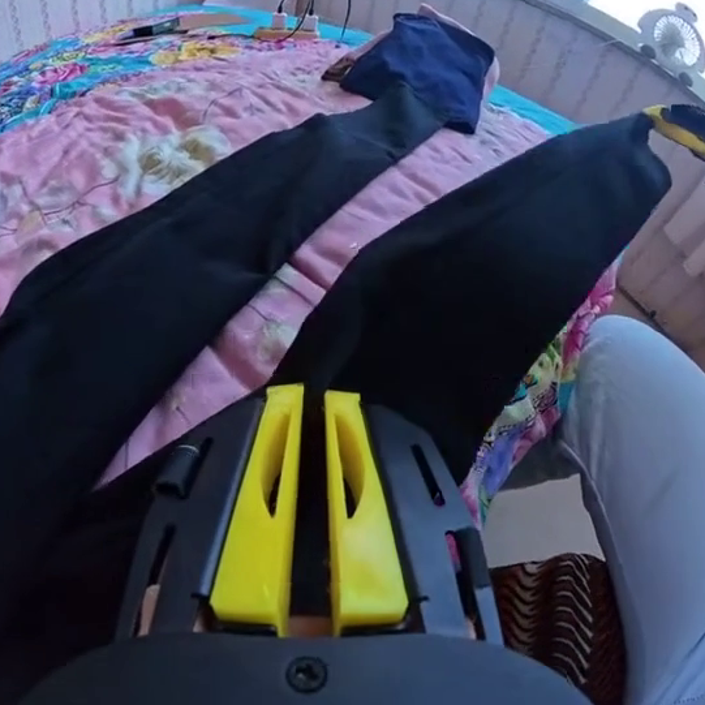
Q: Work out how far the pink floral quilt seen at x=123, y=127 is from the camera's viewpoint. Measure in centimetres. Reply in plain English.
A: From the viewpoint of this photo, the pink floral quilt seen at x=123, y=127 is 40 centimetres away.
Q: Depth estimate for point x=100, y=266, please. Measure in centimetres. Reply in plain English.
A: The estimated depth of point x=100, y=266 from the camera is 25 centimetres.
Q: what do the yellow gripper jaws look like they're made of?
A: They look like they're made of plastic.
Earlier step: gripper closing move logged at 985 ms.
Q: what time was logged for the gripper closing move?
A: 985 ms
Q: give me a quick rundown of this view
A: A gripper with yellow jaws is over black pants spread on a floral-covered bed, with a navy folded garment further back, a fan at the upper right and someone's leg in light-coloured pants on the right.
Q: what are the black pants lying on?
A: They're lying on the pink floral quilt on the bed.
